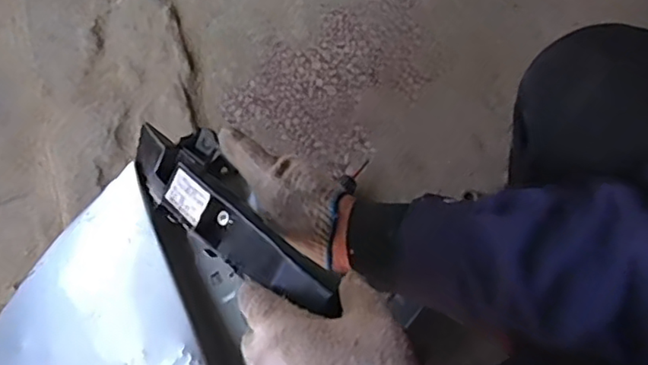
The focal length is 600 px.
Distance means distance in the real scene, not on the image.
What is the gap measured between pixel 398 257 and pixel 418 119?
528 millimetres

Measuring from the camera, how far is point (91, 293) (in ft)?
1.717

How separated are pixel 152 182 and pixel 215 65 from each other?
51.8 centimetres

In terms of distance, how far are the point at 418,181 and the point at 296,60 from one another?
30.0cm

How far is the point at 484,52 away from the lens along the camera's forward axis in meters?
1.015

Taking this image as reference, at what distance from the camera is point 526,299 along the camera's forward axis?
16.86 inches

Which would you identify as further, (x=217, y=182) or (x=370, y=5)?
(x=370, y=5)

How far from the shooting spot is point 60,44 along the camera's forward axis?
1.026 metres

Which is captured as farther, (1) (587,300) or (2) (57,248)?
(2) (57,248)

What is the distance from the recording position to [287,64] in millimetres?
1018

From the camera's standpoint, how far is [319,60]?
1.016 metres

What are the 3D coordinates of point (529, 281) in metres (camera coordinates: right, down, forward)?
(0.145, 0.070, 0.425)

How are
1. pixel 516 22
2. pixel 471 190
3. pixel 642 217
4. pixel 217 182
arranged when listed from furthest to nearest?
pixel 516 22 > pixel 471 190 > pixel 217 182 > pixel 642 217

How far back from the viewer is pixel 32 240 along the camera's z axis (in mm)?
921

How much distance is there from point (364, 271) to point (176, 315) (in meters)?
0.161

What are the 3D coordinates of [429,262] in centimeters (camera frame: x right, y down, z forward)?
(8.1, 6.1, 46.1)

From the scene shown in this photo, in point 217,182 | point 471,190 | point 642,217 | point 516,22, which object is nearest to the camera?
point 642,217

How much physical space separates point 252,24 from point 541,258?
0.754m

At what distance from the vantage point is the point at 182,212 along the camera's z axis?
0.503 meters

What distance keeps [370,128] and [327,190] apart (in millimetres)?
489

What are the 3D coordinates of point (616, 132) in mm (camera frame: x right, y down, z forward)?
(209, -36, 431)

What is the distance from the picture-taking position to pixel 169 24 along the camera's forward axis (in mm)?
1038

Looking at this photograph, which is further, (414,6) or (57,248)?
(414,6)
